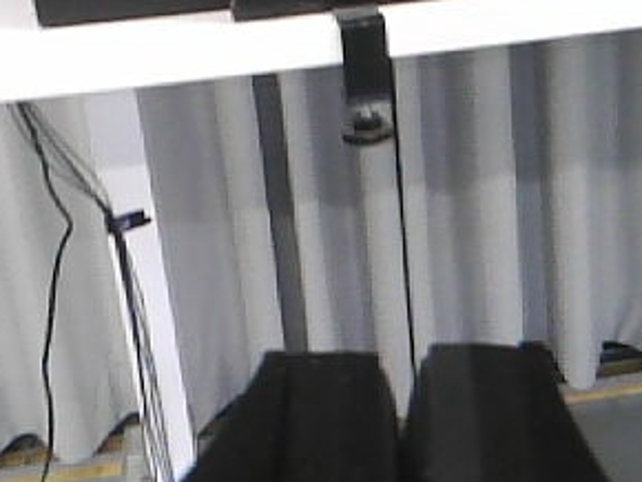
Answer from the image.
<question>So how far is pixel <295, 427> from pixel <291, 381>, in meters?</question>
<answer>0.008m</answer>
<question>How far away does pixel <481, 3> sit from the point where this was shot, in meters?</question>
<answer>0.701m</answer>
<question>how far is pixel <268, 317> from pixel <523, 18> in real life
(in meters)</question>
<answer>0.932m</answer>
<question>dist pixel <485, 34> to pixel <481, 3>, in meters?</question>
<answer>0.023m</answer>
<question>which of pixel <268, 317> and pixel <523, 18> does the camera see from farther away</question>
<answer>Pixel <268, 317></answer>
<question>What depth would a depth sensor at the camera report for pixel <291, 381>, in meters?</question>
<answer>0.106m</answer>
